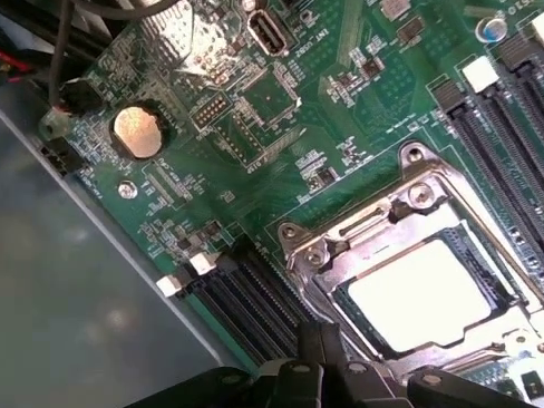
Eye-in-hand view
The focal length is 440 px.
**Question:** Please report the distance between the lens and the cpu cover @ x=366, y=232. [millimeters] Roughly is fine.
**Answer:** about 160 mm

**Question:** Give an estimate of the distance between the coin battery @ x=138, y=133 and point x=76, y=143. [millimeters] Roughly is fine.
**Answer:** about 34 mm

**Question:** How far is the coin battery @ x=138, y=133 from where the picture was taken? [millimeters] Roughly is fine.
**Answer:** about 167 mm

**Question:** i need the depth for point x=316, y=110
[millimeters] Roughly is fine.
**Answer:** about 153 mm

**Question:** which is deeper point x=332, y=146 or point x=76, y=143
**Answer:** point x=76, y=143

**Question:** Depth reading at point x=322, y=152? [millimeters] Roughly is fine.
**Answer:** about 158 mm

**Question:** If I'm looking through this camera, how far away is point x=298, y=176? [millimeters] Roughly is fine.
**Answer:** about 164 mm

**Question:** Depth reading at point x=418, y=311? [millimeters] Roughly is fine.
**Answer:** about 165 mm

